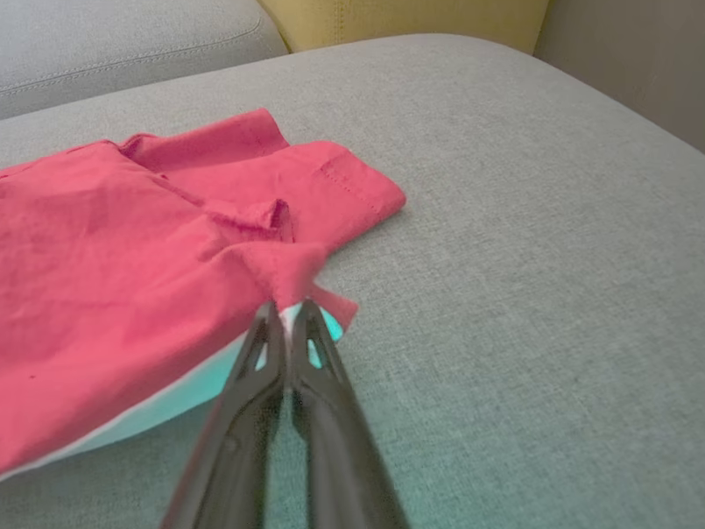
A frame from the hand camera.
Question: So how far away from us is point (234, 208) in this picture? (in centimetres) Just the number.
Answer: 18.6

Question: So how far away from us is point (78, 471) in this picture? (in centimetres) Just the number.
Answer: 12.5

Question: So how far away from us is point (174, 138) in this picture? (in centimetres) Just the number.
Answer: 21.3

Question: So how far away from us is point (398, 263) in this picture? (in centimetres) Just the number.
Answer: 19.3

Question: So how far away from us is point (433, 331) in this picture? (in centimetres) Just the number.
Answer: 17.1

Question: So how far away from us is point (483, 247) in this picture? (in centimetres) Just the number.
Answer: 20.3

Question: distance camera point (79, 480)
(in centimetres) Just the number.
Answer: 12.3

